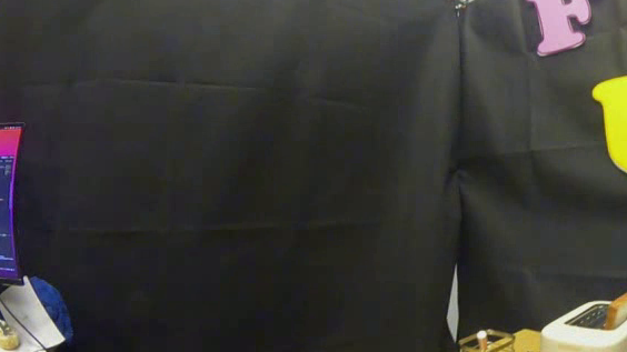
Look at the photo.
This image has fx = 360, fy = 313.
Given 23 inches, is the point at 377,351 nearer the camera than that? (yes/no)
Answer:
No.
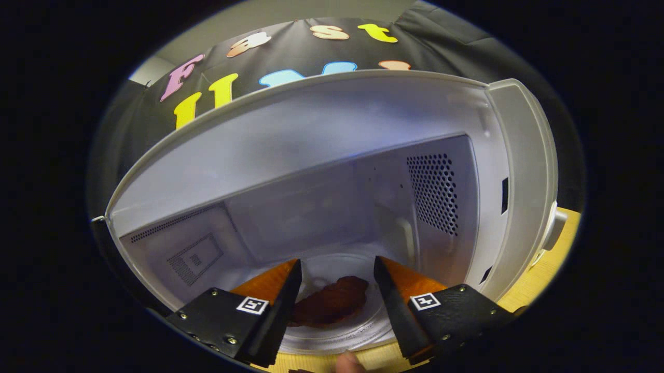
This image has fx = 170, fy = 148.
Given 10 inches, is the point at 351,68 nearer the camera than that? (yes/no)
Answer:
No.
